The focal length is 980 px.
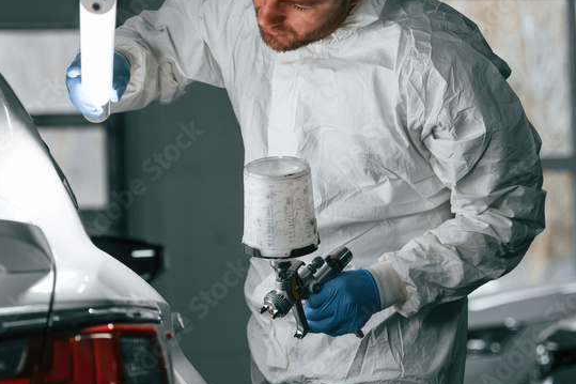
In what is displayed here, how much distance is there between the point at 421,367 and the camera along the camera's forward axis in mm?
1659

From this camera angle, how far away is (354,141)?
1.63 meters

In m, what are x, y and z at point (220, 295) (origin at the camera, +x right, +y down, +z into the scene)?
(-0.40, 0.61, 5.72)

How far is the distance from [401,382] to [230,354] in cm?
412

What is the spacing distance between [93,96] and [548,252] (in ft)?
16.8

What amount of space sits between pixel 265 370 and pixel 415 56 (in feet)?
1.99

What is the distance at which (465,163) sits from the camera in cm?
158

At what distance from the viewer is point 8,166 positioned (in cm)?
119

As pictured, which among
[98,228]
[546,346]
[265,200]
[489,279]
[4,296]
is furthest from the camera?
[98,228]

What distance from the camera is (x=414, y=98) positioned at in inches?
62.7

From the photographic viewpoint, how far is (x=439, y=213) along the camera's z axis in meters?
1.72

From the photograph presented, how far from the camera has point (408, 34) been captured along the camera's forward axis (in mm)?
1611

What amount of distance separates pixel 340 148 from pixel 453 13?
32cm

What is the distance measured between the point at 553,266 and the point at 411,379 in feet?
15.9

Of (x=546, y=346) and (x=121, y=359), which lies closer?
(x=121, y=359)

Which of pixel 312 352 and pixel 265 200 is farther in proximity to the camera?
pixel 312 352

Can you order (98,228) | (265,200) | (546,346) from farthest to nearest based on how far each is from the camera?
1. (98,228)
2. (546,346)
3. (265,200)

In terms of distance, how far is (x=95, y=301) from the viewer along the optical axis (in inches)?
41.3

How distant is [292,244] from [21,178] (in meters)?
0.39

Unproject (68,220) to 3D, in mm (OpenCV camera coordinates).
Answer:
(-261, 34, 1154)

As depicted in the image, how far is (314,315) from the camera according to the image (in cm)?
148

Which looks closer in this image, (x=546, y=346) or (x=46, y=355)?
(x=46, y=355)

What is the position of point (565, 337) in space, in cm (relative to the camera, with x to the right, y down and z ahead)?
(88, 46, 316)
